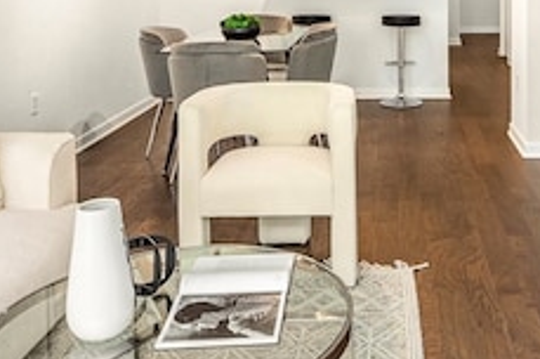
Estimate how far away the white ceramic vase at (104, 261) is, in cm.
185.8
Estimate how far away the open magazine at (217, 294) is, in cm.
210.7
